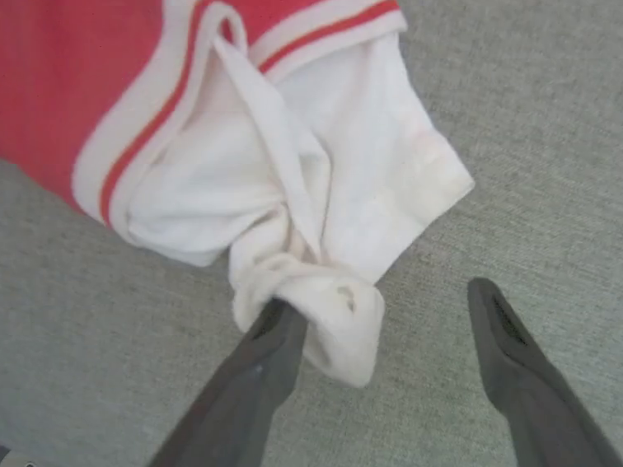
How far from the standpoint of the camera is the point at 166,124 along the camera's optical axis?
97 mm

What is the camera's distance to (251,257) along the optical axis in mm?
105

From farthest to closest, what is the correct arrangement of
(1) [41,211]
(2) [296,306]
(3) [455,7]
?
(1) [41,211], (3) [455,7], (2) [296,306]

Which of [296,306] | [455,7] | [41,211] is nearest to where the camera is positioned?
[296,306]

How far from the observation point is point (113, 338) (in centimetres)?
13.5

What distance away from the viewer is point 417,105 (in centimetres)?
10.9

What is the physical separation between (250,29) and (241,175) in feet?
0.12

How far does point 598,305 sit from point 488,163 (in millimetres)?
53

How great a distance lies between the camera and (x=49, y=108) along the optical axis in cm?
10.6

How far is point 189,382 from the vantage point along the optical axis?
134mm

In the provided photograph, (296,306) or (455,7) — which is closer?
(296,306)

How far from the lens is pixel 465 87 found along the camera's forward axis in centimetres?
11.1

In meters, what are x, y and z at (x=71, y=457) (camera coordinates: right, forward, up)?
(-0.082, 0.147, -0.078)

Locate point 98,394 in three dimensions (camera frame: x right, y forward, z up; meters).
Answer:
(-0.068, 0.139, -0.052)

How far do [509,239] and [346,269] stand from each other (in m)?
0.05

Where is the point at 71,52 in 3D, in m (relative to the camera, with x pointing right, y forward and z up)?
(-0.057, 0.107, 0.044)

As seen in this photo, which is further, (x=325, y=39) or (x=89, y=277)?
(x=89, y=277)

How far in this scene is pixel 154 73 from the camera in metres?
0.10

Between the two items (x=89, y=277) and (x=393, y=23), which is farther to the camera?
(x=89, y=277)

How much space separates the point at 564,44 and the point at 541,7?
1.3 cm

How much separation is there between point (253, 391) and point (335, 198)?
2.11 inches

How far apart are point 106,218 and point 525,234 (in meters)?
0.11

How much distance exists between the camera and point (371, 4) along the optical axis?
10.0 cm
